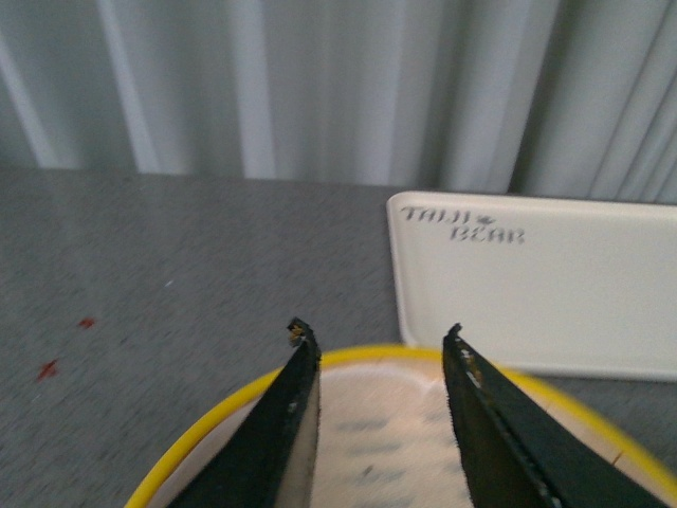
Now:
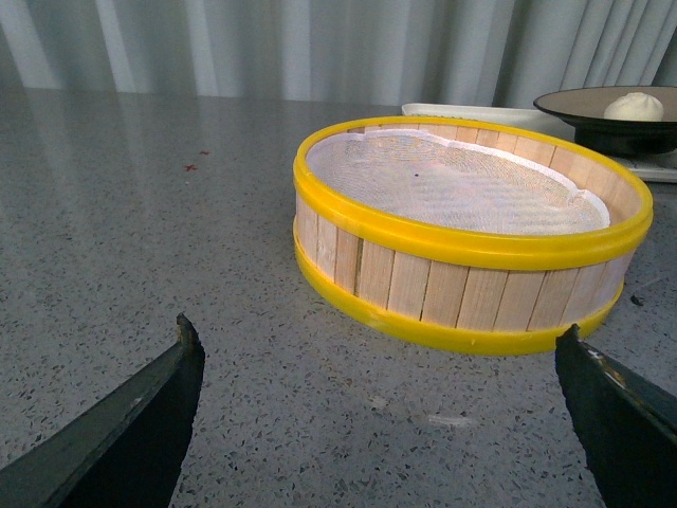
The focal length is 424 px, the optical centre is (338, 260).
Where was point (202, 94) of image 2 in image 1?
[141, 171]
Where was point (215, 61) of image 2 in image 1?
[151, 134]
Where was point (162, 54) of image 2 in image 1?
[89, 121]
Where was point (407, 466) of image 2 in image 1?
out of view
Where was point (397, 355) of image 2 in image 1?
out of view
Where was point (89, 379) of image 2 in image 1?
out of view
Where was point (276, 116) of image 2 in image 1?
[224, 213]
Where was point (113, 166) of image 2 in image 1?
out of view
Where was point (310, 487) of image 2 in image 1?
out of view
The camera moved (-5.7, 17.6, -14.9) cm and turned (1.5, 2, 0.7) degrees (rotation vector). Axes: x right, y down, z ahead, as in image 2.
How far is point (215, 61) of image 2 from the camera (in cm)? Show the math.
In image 1: (151, 134)
Lens distortion: small
Without the rotation = (151, 134) rotated by (-1.5, -2, -0.7) degrees = (133, 146)
Shift in y = 146 - 61 = 85 px
Pixels from centre = 146 - 260 = -114 px
Depth = (focal length * move down - pixels from centre * move ahead) / shift = (424 * 17.6 - (-114) * (-14.9)) / 85 = (7462.4 - 1698.6) / 85 = 5763.8 / 85 = 67.8 cm
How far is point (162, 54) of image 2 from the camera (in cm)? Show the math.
In image 1: (89, 121)
Lens distortion: small
Without the rotation = (89, 121) rotated by (-1.5, -2, -0.7) degrees = (69, 134)
Shift in x = 69 - 162 = -93 px
Pixels from centre = 69 - 338 = -269 px
Depth = (focal length * move right - pixels from centre * move ahead) / shift = (424 * (-5.7) - (-269) * (-14.9)) / (-93) = (-2416.8 - 4008.1) / (-93) = -6424.9 / (-93) = 69.1 cm
